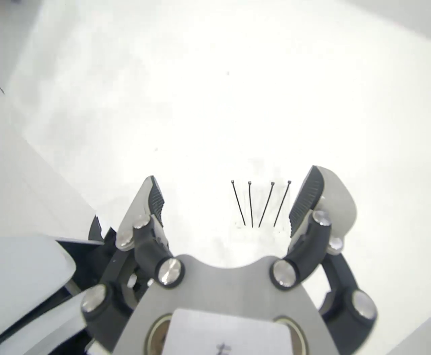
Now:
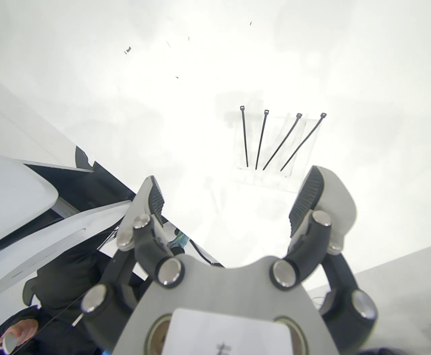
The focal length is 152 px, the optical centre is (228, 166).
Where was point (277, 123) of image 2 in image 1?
[262, 188]
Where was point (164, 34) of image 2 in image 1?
[180, 140]
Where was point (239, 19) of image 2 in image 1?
[225, 129]
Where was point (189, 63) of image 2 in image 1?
[195, 154]
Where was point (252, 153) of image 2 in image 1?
[247, 214]
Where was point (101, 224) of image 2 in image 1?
hidden
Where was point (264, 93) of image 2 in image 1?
[248, 168]
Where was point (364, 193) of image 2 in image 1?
[352, 241]
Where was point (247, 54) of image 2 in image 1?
[233, 146]
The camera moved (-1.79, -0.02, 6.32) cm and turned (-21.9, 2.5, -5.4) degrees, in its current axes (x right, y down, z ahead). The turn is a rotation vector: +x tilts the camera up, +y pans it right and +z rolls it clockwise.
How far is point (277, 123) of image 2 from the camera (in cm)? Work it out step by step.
Match in image 1: (262, 188)
Lens distortion: small
With the camera's turn undone = (262, 188) rotated by (21.9, -2.5, 5.4) degrees = (256, 132)
Parallax in x = 256 - 277 = -21 px
Pixels from centre = 256 - 228 = 28 px
Depth = (focal length * move right - pixels from centre * move ahead) / parallax = (152 * (-1.79) - 28 * 6.32) / (-21) = (-272.08 - 176.96) / (-21) = -449.04 / (-21) = 21.4 cm
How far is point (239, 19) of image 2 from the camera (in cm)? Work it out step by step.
Match in image 1: (225, 129)
Lens distortion: small
With the camera's turn undone = (225, 129) rotated by (21.9, -2.5, 5.4) degrees = (224, 57)
Parallax in y = 57 - 19 = 38 px
Pixels from centre = 57 - 166 = -109 px
Depth = (focal length * move down - pixels from centre * move ahead) / parallax = (152 * (-0.02) - (-109) * 6.32) / 38 = (-3.04 - (-688.88)) / 38 = 685.84 / 38 = 18.0 cm
